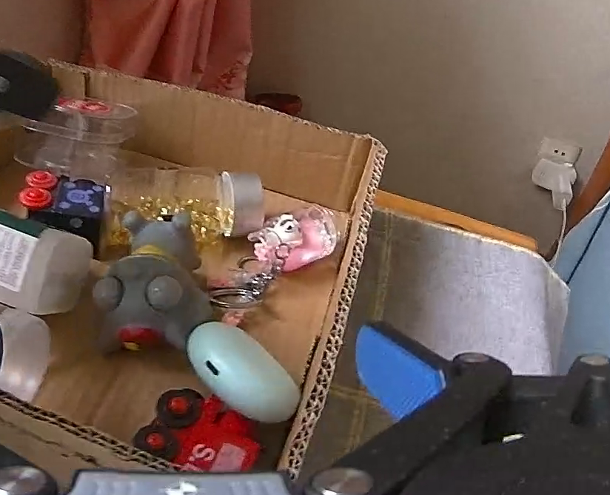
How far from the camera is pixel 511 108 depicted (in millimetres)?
977

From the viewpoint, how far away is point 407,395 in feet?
0.37

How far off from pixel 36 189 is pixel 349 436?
221 millimetres

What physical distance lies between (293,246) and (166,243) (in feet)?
0.25

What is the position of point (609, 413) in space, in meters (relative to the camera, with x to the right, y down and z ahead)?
(0.054, 0.029, 0.082)

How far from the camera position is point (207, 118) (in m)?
0.36

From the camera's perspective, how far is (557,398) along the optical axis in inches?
3.16

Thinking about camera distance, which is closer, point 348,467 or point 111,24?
point 348,467

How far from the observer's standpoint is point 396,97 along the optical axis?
101.9 cm

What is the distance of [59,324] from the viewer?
0.27 m

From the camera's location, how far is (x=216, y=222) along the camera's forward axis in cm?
31.6

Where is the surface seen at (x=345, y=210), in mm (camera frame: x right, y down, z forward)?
(28, -25, 380)

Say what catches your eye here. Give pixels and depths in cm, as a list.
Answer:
- pale blue oval case [242, 371]: 22.5 cm
- red toy vehicle [200, 437]: 21.3 cm
- grey plush toy [152, 291]: 24.3 cm

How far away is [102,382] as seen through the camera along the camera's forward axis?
0.818ft

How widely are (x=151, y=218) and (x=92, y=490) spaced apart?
0.819 feet

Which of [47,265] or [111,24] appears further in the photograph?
[111,24]

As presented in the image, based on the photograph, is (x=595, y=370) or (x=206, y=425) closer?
(x=595, y=370)

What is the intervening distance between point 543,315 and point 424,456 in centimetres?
33.2
